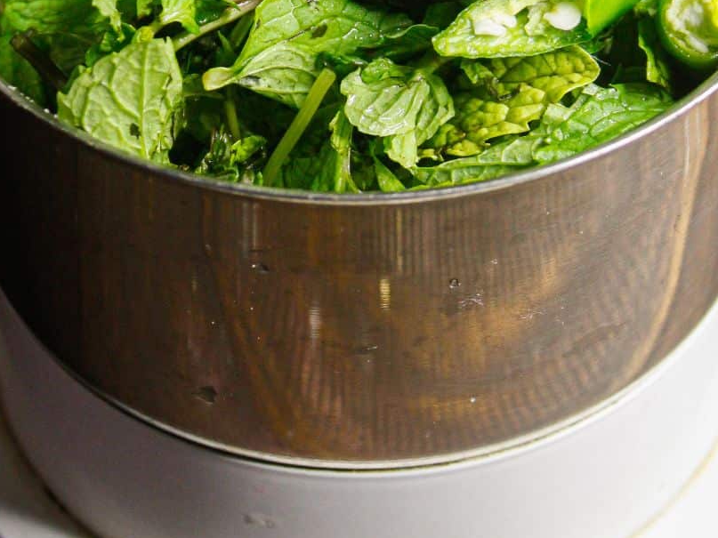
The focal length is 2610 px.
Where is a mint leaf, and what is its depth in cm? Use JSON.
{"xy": [554, 133], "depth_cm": 31.0}
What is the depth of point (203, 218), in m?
0.293
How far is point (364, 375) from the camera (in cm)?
31.1
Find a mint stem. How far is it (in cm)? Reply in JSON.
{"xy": [298, 126], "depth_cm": 31.0}
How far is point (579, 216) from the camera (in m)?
0.299
